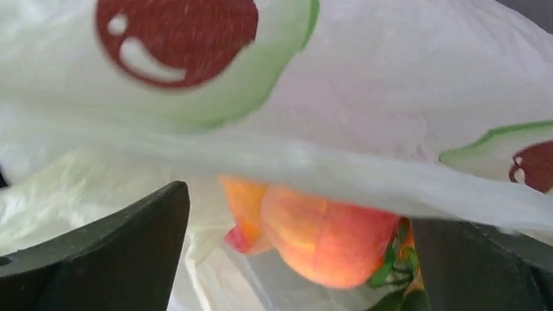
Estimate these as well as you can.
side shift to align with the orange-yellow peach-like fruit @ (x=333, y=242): right: 15 millimeters
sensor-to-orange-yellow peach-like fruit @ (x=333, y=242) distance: 178 millimeters
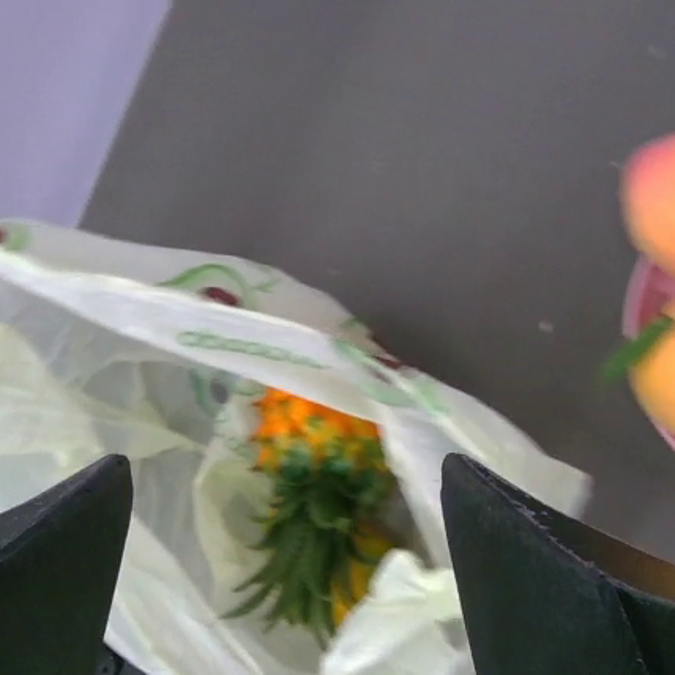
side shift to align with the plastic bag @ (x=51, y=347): left: 139 millimeters
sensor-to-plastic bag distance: 352 millimeters
